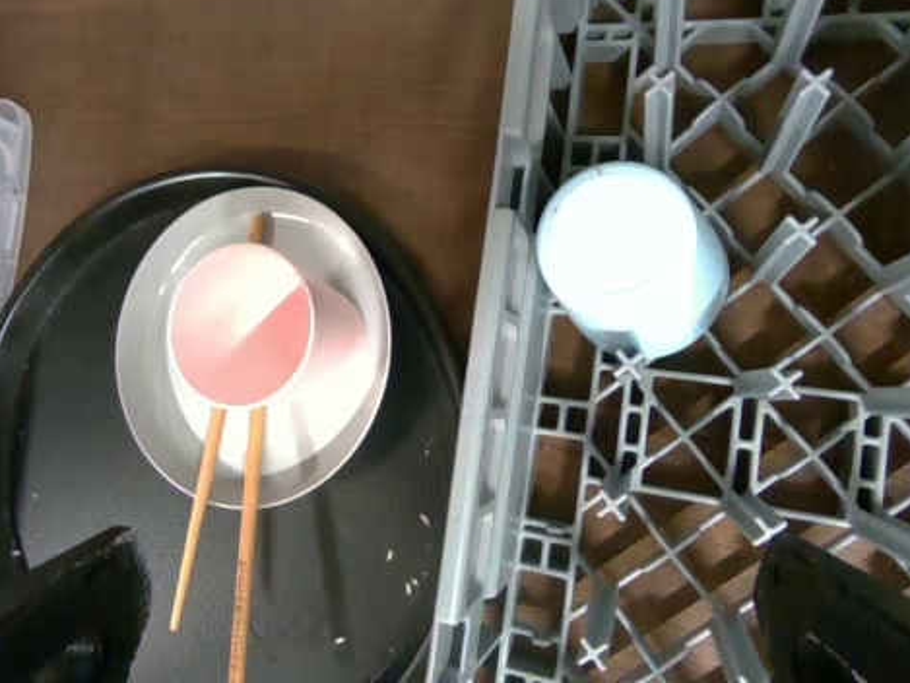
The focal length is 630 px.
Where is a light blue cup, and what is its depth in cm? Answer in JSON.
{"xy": [627, 243], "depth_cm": 22.1}
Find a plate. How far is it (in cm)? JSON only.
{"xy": [317, 422], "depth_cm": 36.5}
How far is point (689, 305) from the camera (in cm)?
23.8
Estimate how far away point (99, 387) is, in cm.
42.1
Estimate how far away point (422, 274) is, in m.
0.36
